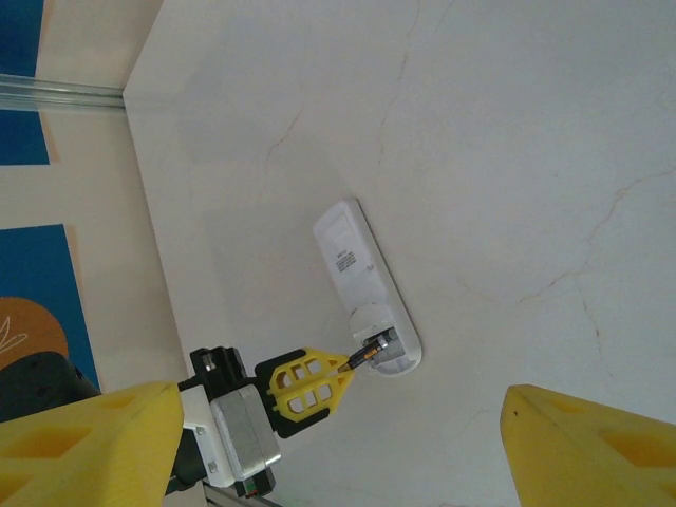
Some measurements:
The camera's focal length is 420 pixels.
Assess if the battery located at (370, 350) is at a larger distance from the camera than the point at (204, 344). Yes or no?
no
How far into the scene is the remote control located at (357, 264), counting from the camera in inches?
13.2 in
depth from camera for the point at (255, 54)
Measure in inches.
16.7 in
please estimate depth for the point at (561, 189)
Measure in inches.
8.9 in
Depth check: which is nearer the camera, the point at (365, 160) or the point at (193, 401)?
the point at (193, 401)
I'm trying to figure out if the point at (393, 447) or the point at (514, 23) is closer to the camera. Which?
the point at (514, 23)
